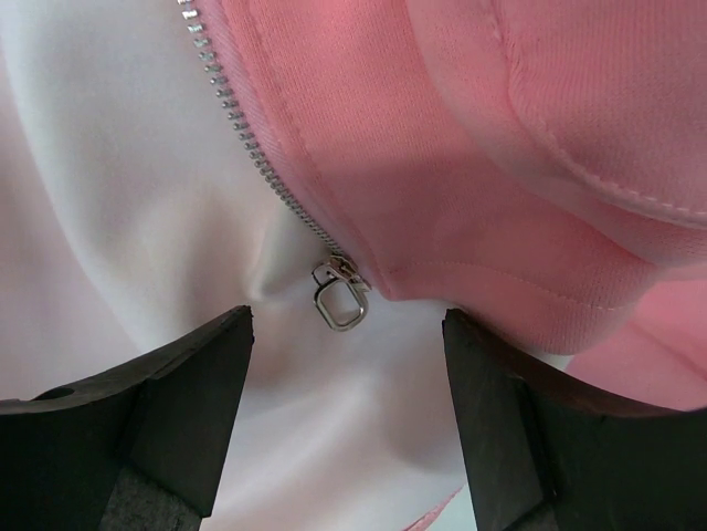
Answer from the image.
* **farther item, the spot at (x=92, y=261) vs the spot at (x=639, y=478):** The spot at (x=92, y=261)
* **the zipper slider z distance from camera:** 0.160 m
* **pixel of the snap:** No snap in view
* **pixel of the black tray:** Black tray not visible
